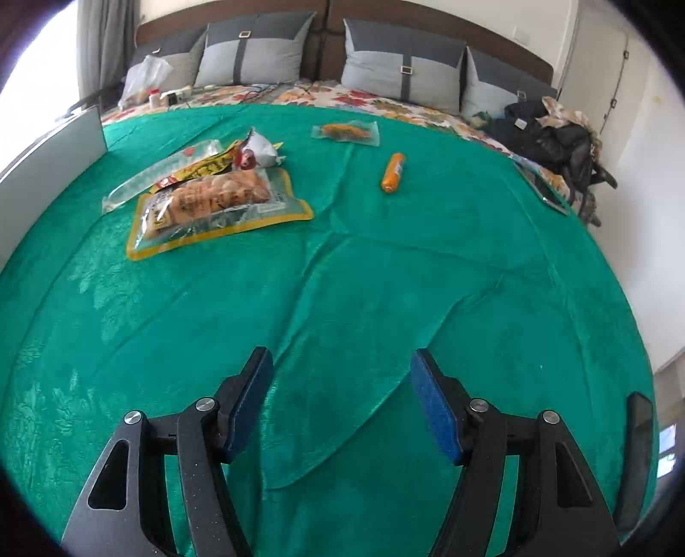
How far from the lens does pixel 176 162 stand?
215 mm

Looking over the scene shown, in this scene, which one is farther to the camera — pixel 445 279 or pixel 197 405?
pixel 445 279

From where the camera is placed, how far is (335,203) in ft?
0.751

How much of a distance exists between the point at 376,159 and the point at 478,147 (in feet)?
1.008

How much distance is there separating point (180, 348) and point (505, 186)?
0.447 metres

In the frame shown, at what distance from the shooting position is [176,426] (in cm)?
6.4

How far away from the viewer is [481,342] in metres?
0.156

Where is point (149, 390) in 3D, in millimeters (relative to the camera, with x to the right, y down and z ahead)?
(-106, 59, 110)

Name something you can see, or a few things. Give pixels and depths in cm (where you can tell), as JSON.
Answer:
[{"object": "white pouch", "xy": [256, 152], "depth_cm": 22.4}, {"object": "flat clear pack", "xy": [346, 131]}, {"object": "orange sausage", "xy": [393, 172], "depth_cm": 25.7}, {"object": "nut bag", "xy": [213, 203], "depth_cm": 18.0}]

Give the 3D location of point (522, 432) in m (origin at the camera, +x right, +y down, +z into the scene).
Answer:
(0.060, 0.048, 0.061)

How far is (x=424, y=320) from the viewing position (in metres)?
0.162

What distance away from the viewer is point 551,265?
0.732 feet

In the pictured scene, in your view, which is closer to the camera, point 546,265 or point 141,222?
point 141,222

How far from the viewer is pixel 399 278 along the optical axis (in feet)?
0.598

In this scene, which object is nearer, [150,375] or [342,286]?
[150,375]

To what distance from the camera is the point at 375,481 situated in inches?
3.96

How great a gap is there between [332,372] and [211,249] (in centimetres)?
12.5

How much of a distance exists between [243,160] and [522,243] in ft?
1.012
